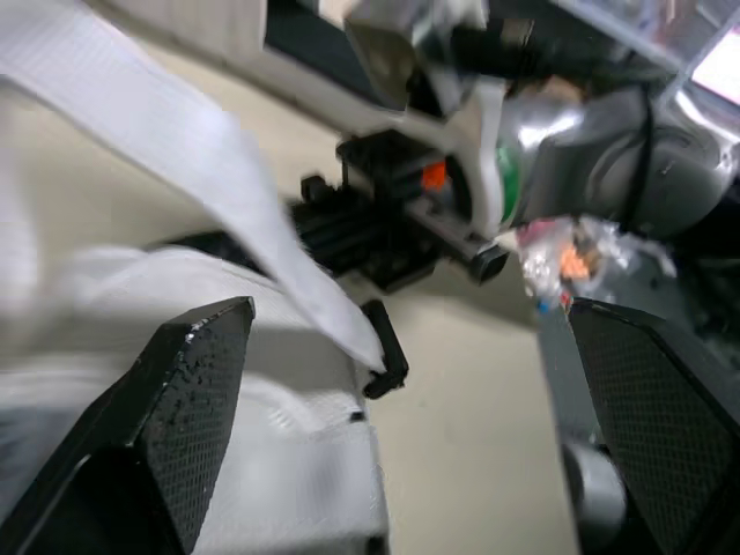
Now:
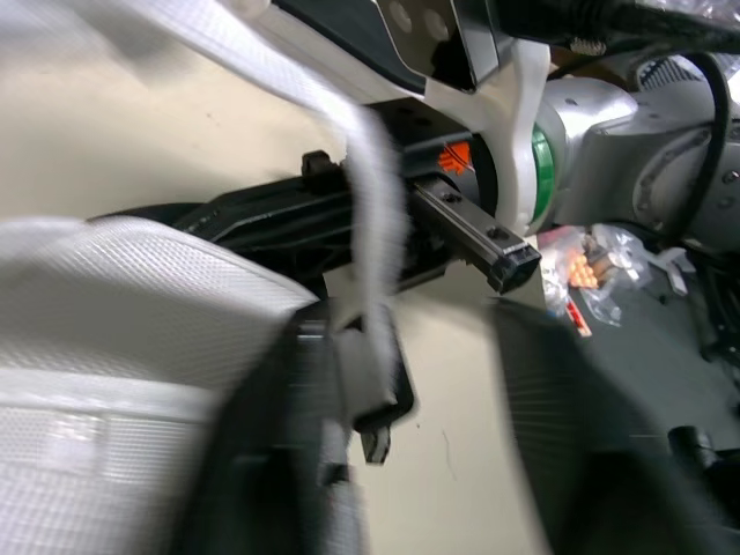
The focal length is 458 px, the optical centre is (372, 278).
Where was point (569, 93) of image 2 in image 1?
[524, 112]
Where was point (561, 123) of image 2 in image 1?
[518, 139]
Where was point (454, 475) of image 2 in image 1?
[456, 440]
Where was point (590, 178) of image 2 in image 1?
[549, 178]
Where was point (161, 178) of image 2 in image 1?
[182, 207]
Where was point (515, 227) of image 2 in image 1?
[487, 229]
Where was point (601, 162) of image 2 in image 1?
[557, 163]
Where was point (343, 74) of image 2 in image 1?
[330, 101]
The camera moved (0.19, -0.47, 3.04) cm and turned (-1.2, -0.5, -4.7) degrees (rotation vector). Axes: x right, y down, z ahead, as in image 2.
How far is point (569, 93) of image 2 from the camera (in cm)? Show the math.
Match in image 1: (524, 112)
Lens distortion: small
Without the rotation = (524, 112) rotated by (1.2, 0.5, 4.7) degrees = (543, 114)
Parallax in x = 543 - 569 = -26 px
Pixels from centre = 543 - 372 = 171 px
Depth = (focal length * move right - pixels from centre * move ahead) / parallax = (458 * 0.19 - 171 * 3.04) / (-26) = (87.02 - 519.84) / (-26) = -432.82 / (-26) = 16.6 cm
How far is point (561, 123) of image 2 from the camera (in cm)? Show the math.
Match in image 1: (518, 139)
Lens distortion: small
Without the rotation = (518, 139) rotated by (1.2, 0.5, 4.7) degrees = (535, 141)
Parallax in x = 535 - 561 = -26 px
Pixels from centre = 535 - 372 = 163 px
Depth = (focal length * move right - pixels from centre * move ahead) / parallax = (458 * 0.19 - 163 * 3.04) / (-26) = (87.02 - 495.52) / (-26) = -408.5 / (-26) = 15.7 cm
